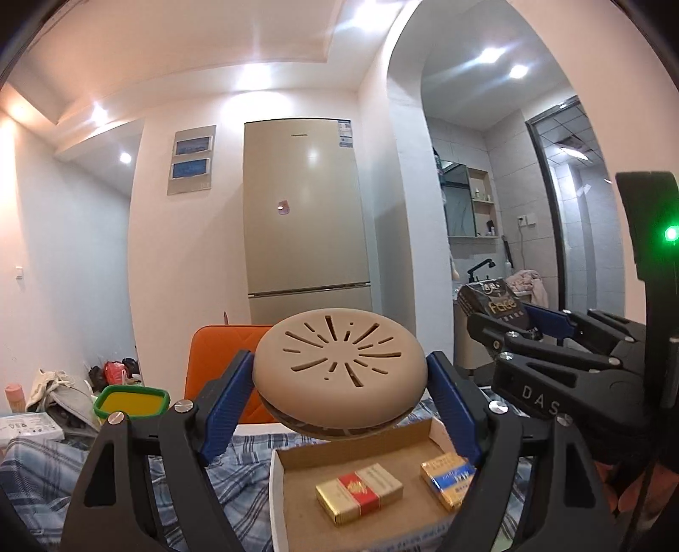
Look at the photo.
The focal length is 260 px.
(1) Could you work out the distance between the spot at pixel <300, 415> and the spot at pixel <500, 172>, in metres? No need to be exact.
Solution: approx 2.5 m
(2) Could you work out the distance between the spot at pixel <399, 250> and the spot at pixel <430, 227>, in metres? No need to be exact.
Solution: approx 0.2 m
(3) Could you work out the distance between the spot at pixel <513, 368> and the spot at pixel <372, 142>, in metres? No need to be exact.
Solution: approx 1.8 m
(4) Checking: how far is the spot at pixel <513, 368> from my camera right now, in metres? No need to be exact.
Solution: About 0.1 m from the camera.
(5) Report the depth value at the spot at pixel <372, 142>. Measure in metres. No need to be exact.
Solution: Approximately 1.6 m.
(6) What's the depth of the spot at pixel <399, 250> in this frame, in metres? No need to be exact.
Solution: The camera is 1.4 m from the spot at pixel <399, 250>.
